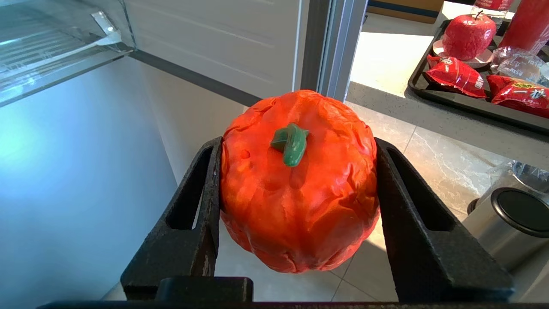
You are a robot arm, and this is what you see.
Could you estimate how far the spot at pixel x=113, y=18 is from the camera? A rough figure will do.
52 centimetres.
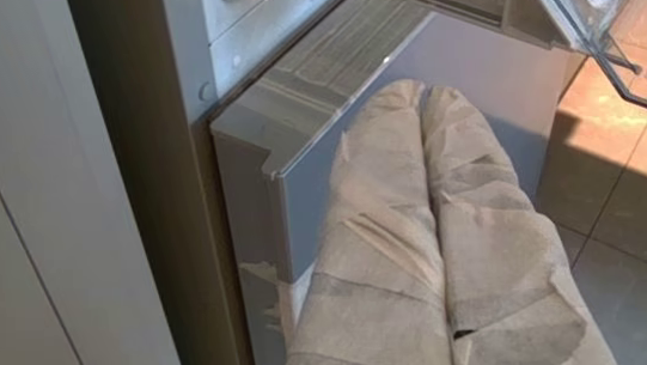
Could you estimate how far the spot at pixel x=191, y=152 is from the camera? A rough figure will do.
44 centimetres.
